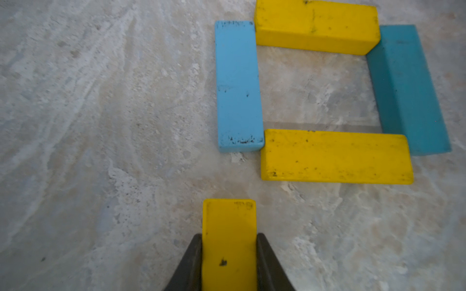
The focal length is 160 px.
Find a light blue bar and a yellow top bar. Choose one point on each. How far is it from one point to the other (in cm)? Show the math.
Light blue bar: pixel (238, 86), depth ~ 10.7 cm
Yellow top bar: pixel (316, 25), depth ~ 11.7 cm
Gap in the image plane ~ 7.2 cm
Depth gap = 11.7 - 10.7 = 1.0 cm
Total distance = sqrt(gap in the image plane**2 + depth gap**2) = sqrt(7.2**2 + 1.0**2) = 7.3 cm
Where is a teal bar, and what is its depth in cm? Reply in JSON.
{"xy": [408, 88], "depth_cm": 11.1}
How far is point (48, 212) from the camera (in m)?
0.10
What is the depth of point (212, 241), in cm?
8.6
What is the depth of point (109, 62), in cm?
12.2
